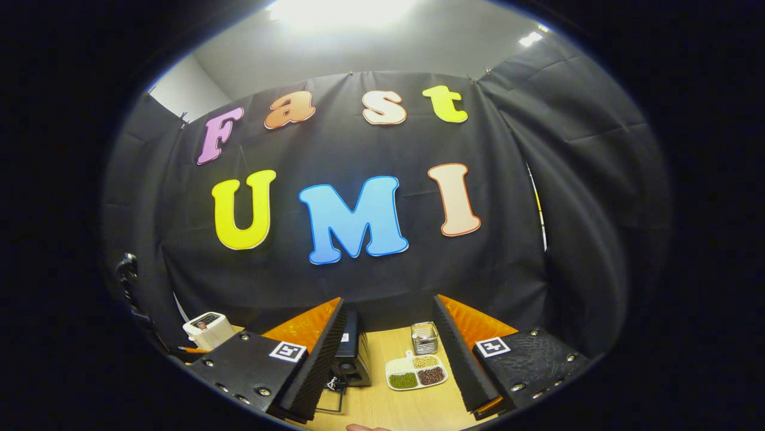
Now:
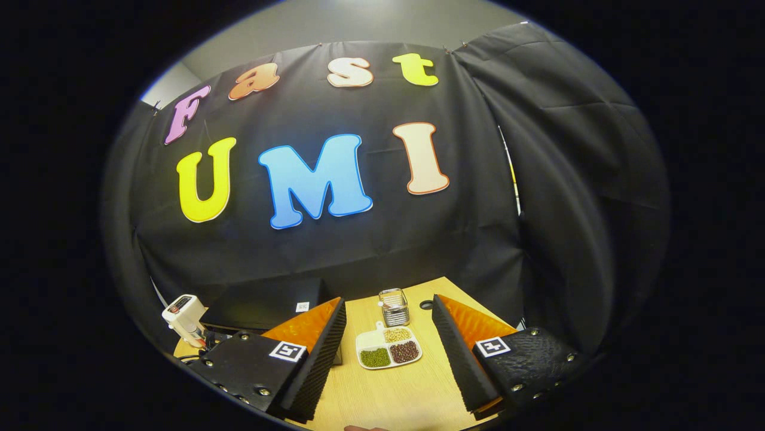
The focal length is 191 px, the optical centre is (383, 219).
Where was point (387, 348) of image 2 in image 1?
[415, 373]
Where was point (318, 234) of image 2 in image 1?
[355, 271]
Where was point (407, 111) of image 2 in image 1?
[440, 150]
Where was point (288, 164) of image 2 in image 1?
[329, 204]
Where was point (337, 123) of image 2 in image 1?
[374, 162]
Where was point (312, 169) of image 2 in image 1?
[351, 209]
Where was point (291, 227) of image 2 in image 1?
[330, 264]
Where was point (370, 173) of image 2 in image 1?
[407, 216]
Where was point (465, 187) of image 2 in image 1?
[495, 226]
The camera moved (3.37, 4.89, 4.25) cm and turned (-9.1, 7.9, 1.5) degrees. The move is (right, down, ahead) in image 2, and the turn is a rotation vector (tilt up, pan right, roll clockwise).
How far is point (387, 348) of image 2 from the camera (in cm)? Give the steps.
Match in image 1: (415, 373)
Lens distortion: too large to triangulate
Depth ≈ 37.7 cm
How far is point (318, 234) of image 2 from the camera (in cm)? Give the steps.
Match in image 1: (355, 271)
Lens distortion: too large to triangulate
Depth ≈ 59.3 cm
